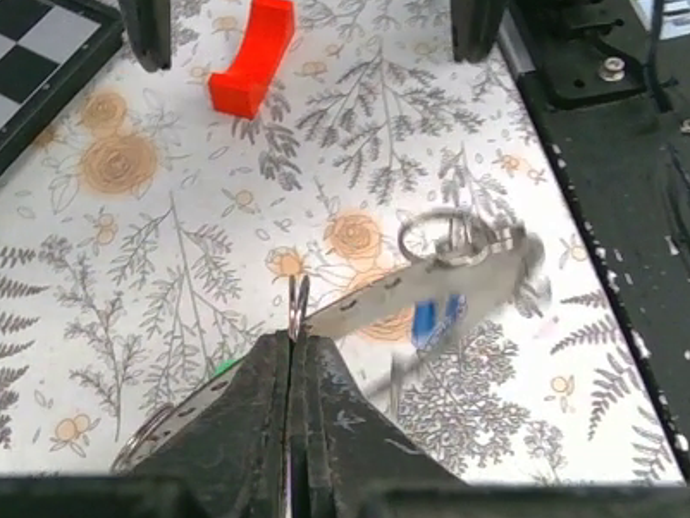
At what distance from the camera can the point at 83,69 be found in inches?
16.87

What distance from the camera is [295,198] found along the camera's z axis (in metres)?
0.403

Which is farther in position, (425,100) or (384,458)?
(425,100)

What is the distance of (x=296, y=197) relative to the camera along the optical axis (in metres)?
0.404

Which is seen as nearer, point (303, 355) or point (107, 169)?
point (303, 355)

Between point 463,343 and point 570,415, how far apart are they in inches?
2.30

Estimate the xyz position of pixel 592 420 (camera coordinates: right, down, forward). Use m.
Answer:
(0.113, 0.074, 0.344)

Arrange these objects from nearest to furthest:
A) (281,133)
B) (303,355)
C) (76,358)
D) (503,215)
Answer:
(303,355) → (76,358) → (503,215) → (281,133)

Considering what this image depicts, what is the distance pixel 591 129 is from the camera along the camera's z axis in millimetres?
422

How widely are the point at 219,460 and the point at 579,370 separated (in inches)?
11.88

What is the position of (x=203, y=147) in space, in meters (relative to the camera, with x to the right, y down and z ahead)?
(-0.081, -0.064, 0.420)

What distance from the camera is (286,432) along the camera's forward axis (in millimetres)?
95

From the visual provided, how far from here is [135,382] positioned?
35.2 cm

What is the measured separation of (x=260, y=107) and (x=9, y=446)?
0.228 metres

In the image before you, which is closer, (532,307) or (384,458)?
(384,458)

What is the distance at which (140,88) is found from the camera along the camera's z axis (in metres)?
0.442

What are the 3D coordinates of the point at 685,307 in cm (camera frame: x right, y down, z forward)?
(16.7, 2.4, 37.0)

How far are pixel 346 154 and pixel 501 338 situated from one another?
135 millimetres

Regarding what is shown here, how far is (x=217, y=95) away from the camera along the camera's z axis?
42.3 cm

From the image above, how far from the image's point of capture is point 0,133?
0.401 m

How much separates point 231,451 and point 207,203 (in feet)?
1.074

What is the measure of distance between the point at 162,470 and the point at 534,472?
0.933ft

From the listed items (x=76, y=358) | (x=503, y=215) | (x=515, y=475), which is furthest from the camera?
(x=503, y=215)
